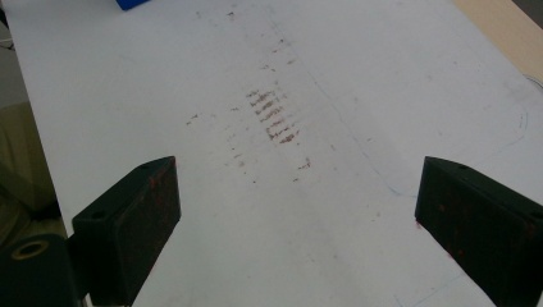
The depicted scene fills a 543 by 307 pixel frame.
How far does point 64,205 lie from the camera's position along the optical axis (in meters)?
0.255

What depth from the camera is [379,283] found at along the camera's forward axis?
0.740 ft

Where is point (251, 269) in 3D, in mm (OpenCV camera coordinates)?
(-16, 97, 232)

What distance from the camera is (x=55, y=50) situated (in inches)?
12.25

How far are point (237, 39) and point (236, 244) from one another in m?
0.217

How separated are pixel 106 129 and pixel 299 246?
21.8 centimetres

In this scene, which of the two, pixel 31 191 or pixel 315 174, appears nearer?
pixel 315 174

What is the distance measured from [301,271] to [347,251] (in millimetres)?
42

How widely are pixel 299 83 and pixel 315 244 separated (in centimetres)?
15.8

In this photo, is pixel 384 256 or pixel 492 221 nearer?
pixel 492 221

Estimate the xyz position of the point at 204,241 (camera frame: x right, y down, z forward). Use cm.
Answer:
(-5.8, 7.6, 24.1)

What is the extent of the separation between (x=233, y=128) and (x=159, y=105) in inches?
3.24

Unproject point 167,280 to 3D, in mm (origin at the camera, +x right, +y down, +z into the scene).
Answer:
(-87, 107, 232)

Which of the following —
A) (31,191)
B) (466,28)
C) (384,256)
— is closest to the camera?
(384,256)

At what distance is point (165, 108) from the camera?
0.283 m

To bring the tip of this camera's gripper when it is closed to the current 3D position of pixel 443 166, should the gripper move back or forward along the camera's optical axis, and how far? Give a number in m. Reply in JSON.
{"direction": "back", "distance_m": 0.026}

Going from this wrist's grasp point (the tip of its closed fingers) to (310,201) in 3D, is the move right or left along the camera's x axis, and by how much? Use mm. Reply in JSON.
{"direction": "right", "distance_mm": 26}

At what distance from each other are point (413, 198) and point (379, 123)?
7.6cm

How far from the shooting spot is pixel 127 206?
0.067 metres

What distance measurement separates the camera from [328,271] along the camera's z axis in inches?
9.04

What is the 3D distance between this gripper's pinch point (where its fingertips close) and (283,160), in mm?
148

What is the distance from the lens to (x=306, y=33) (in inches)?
12.09

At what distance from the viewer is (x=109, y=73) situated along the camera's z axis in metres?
0.299

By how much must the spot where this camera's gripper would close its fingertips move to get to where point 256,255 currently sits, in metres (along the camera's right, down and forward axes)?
(-0.021, 0.080, 0.123)

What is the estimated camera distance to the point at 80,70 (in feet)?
0.988

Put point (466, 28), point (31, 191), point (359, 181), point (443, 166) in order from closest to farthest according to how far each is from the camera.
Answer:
1. point (443, 166)
2. point (359, 181)
3. point (466, 28)
4. point (31, 191)
